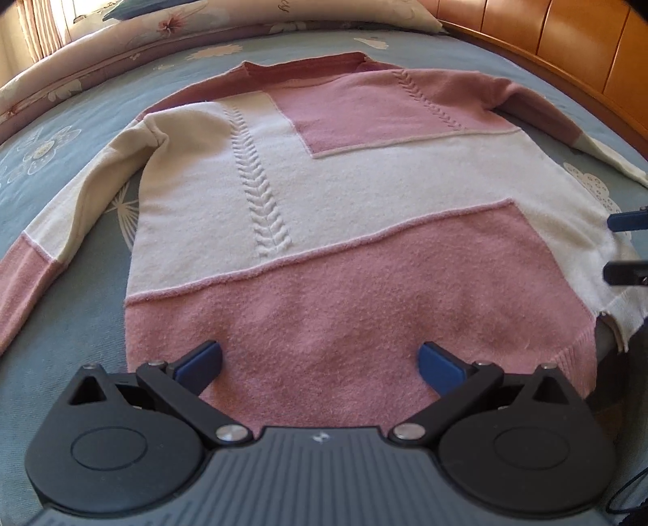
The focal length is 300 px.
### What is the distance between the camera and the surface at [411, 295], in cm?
The camera is 16.5cm from the surface at [411, 295].

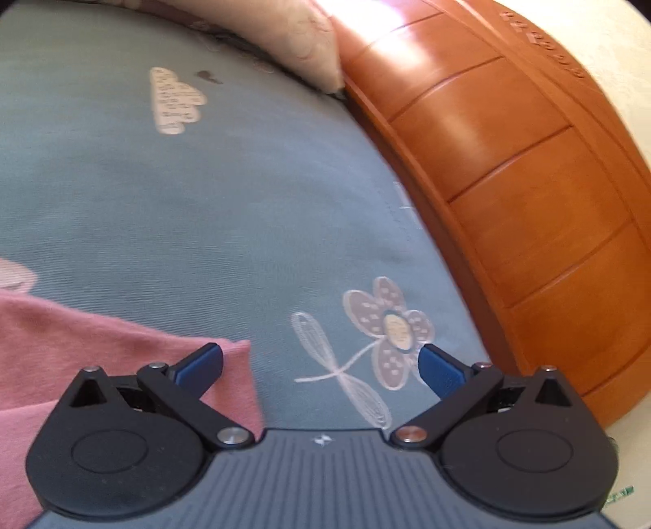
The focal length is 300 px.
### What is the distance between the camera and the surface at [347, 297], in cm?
The camera is 30.3cm from the surface at [347, 297].

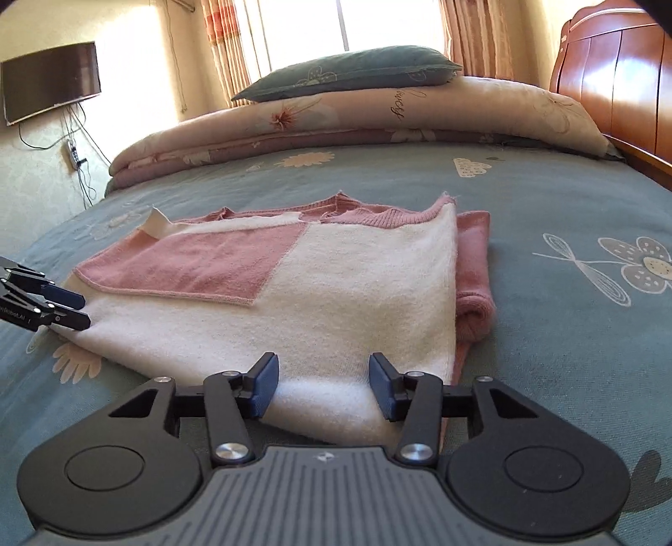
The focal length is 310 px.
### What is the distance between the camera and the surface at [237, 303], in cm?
The camera is 22.3cm from the surface at [237, 303].

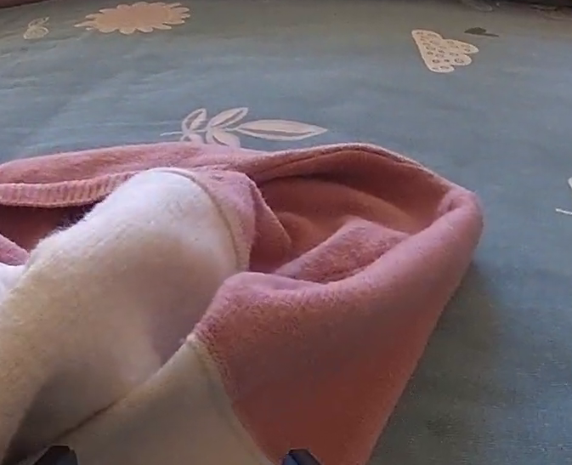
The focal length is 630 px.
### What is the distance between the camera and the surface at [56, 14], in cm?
The camera is 83.0cm from the surface at [56, 14].

